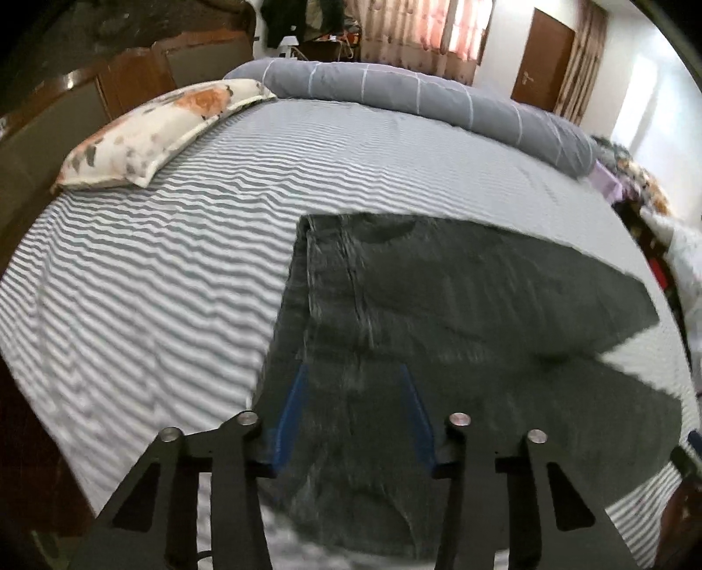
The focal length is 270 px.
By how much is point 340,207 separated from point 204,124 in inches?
17.00

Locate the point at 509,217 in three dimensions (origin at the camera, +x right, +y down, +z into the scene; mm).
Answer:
(293, -148, 428)

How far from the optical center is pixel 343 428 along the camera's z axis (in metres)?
0.191

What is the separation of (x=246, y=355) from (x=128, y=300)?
0.173m

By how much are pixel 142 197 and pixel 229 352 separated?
0.366 m

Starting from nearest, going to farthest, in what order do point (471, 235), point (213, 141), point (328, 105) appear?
point (471, 235) → point (213, 141) → point (328, 105)

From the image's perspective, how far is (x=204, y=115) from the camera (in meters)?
0.454

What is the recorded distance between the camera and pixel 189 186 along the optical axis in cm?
36.9

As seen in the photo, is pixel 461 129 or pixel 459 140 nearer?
pixel 459 140

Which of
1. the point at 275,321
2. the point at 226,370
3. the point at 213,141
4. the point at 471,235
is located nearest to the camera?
the point at 226,370

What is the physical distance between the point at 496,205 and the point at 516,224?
0.183 ft

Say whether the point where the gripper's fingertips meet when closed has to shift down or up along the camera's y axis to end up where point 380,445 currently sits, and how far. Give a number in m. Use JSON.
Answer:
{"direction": "down", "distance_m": 0.080}

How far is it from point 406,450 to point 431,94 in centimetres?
101.3

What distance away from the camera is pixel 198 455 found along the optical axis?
64 millimetres

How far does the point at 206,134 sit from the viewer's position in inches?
20.36

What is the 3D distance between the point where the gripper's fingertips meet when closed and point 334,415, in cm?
8.9

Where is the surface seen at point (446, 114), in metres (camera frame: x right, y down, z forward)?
(0.332, -0.636, 0.749)

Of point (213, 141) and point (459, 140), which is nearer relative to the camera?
point (213, 141)

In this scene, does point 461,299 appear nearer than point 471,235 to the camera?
Yes

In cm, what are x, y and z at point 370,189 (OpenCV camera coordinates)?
(3.0, -16.9, 40.4)

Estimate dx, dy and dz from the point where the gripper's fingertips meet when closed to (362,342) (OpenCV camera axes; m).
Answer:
(0.009, 0.006, 0.109)

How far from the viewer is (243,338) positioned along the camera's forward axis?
0.235 meters

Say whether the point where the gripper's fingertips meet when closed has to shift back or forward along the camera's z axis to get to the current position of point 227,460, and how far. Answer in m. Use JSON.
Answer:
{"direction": "back", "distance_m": 0.071}

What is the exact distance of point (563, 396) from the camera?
229 mm

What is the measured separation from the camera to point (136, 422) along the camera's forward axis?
169 millimetres

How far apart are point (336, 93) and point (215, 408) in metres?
0.972

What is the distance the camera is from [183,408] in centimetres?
18.8
